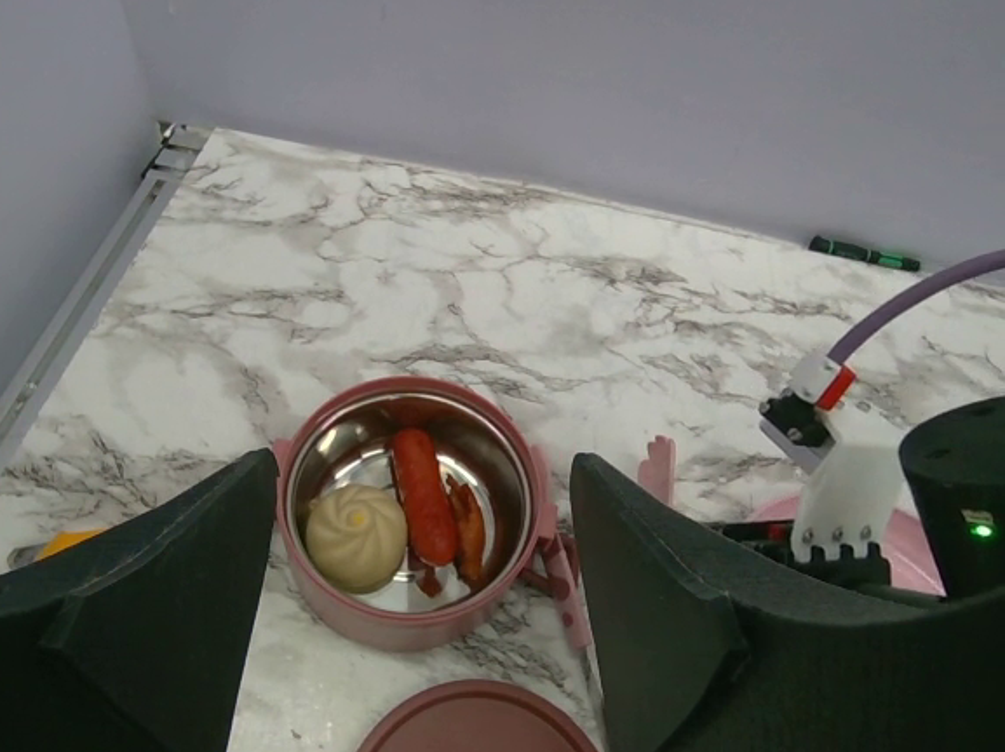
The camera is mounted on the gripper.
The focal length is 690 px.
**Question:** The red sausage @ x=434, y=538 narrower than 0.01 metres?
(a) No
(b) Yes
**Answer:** a

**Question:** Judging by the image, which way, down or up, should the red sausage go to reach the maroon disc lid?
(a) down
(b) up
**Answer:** a

